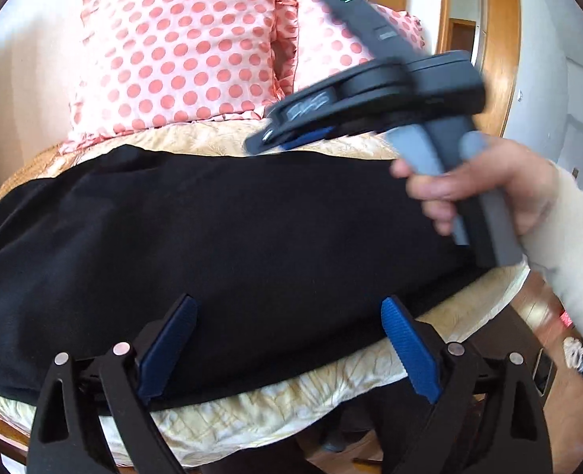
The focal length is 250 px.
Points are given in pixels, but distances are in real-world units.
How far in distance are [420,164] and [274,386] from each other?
5.80 inches

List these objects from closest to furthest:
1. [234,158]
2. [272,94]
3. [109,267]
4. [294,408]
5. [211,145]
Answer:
[294,408] < [109,267] < [234,158] < [211,145] < [272,94]

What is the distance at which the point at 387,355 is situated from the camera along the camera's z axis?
112 mm

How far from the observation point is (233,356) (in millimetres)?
100

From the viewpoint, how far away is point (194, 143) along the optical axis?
31.7 centimetres

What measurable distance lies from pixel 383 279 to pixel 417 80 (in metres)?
0.118

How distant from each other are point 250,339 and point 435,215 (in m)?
0.139

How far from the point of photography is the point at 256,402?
3.45 inches

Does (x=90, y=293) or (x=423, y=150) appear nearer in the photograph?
(x=90, y=293)

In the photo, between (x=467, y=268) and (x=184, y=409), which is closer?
(x=184, y=409)

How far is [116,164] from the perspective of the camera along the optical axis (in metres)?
0.202

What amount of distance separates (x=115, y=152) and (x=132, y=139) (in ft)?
0.546

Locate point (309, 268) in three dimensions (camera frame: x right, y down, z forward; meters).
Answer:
(0.011, 0.019, 0.145)

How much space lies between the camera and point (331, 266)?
14.8 centimetres

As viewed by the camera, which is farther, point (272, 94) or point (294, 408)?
point (272, 94)

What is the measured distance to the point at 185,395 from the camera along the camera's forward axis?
8.2 centimetres

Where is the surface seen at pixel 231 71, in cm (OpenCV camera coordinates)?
(-11.6, -32.1, 38.5)

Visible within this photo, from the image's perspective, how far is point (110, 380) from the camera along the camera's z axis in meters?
0.049

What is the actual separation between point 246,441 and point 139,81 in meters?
0.526

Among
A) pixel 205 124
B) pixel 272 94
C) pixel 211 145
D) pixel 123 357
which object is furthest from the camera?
pixel 272 94

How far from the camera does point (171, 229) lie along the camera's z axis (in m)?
0.156

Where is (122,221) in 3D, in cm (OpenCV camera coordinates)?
(-12.7, -1.2, 15.1)

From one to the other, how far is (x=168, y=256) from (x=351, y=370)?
0.123 metres
